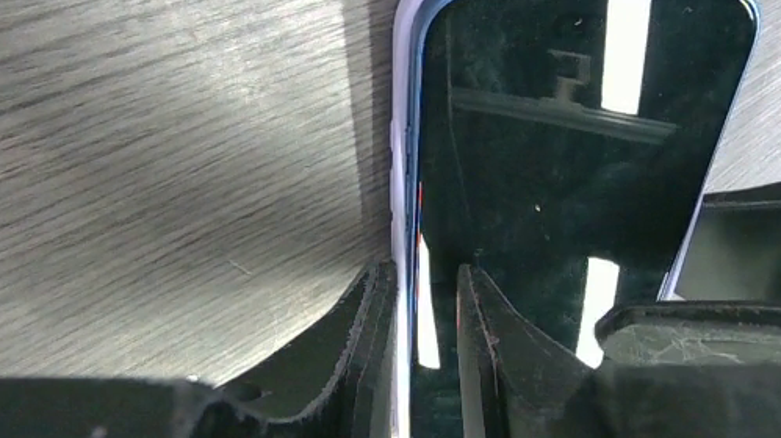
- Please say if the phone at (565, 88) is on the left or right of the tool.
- right
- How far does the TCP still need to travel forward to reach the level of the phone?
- 1.6 cm
